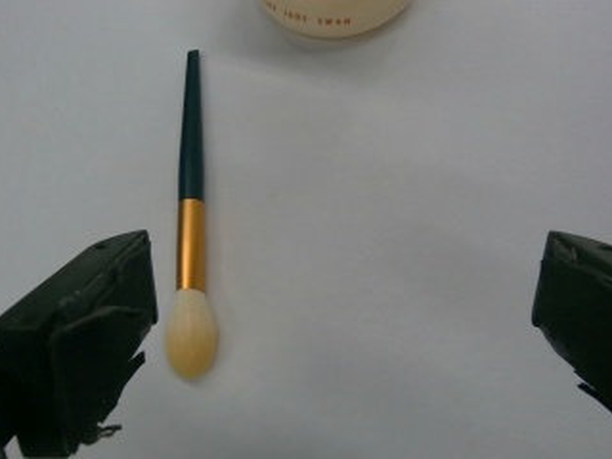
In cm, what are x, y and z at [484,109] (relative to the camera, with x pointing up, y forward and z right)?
(6.1, 21.3, 9.2)

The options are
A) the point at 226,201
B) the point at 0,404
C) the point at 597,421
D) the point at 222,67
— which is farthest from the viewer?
the point at 222,67

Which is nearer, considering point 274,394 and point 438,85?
point 274,394

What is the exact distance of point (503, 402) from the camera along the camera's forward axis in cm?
17.0

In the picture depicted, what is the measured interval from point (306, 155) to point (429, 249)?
0.256ft

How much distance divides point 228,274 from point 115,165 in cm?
9.4

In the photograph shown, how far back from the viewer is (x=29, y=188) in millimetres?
234

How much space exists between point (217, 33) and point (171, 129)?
6.9cm

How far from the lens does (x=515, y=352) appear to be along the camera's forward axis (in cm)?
17.5

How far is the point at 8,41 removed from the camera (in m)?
0.275

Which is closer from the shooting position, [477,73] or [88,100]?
[477,73]

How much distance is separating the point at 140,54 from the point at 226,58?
0.057 meters

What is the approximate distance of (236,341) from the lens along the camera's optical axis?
0.191 meters

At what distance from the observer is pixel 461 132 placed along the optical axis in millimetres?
211

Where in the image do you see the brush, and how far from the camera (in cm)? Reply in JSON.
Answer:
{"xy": [190, 224], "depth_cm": 20.1}

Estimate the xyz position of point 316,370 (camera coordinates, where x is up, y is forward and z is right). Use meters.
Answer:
(-0.062, 0.183, 0.005)

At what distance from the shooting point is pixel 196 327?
186 mm

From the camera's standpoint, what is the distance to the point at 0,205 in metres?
0.233
